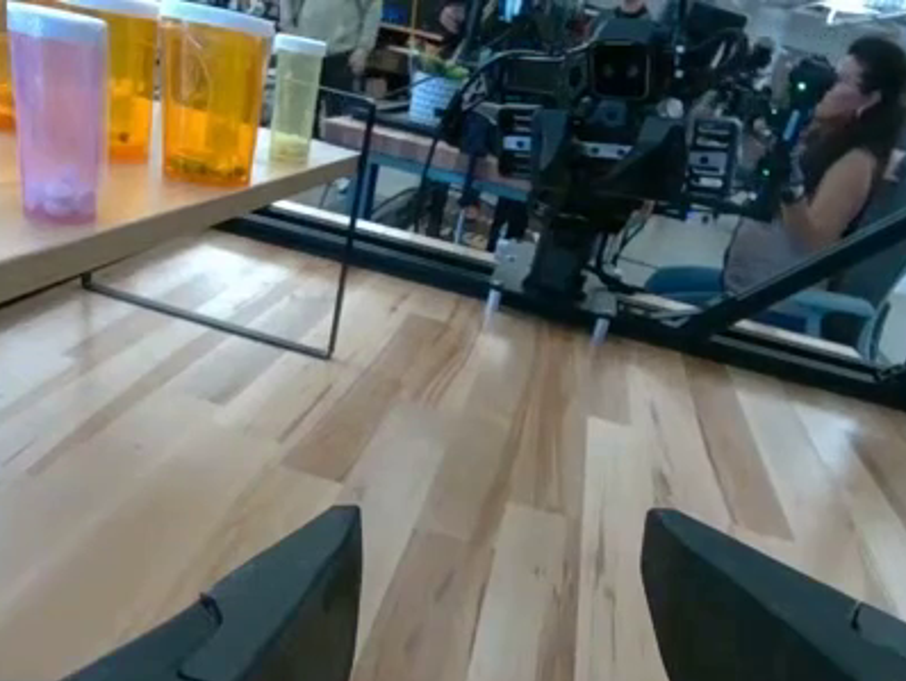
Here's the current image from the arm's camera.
Query: how much to nudge the hand left or right for the pink bottle seen at (58,37)
Result: From here, 0.127 meters to the left.
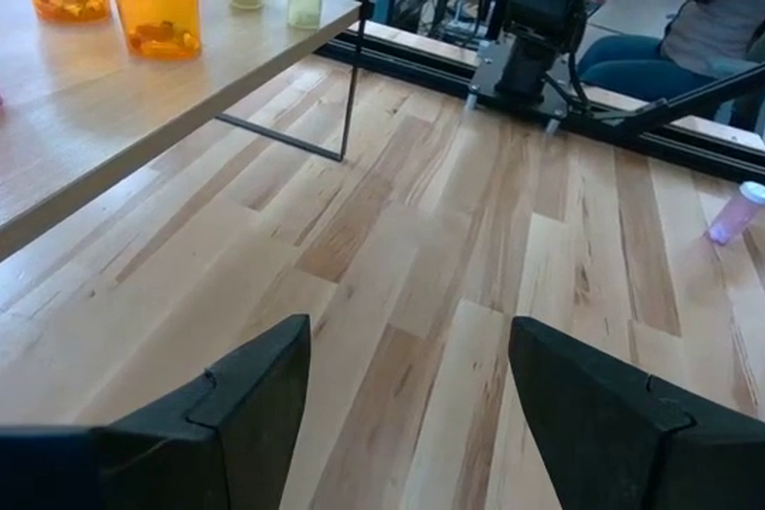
Query: how much to nudge the hand left or right for the orange bottle seen at (162,21)
Result: From here, 0.123 meters to the left.
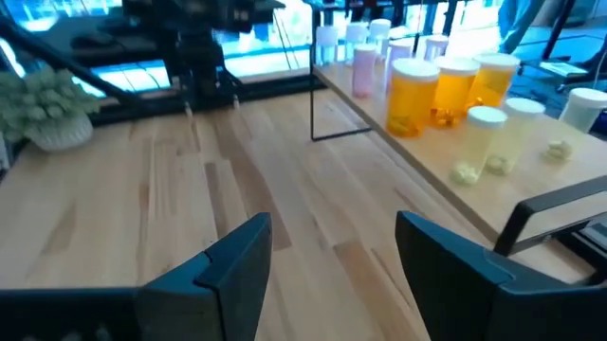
Query: how much to nudge the hand left or right for the small bottle seen at (486,118)
Result: From here, 0.119 meters to the right.
